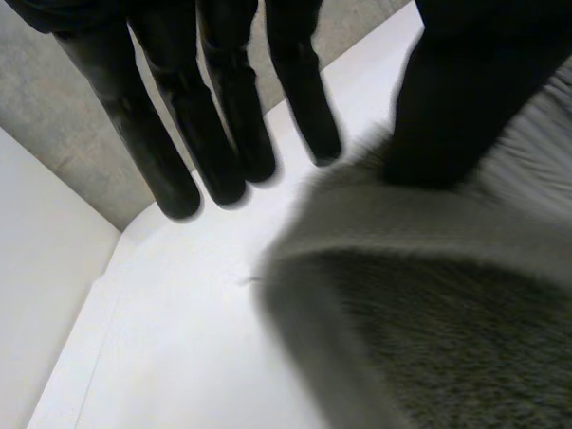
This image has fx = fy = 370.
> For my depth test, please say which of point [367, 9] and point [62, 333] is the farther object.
point [367, 9]
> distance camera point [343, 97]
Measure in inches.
Point [343, 97] sits about 16.6in away.
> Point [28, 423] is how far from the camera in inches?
Looks like 11.9in.
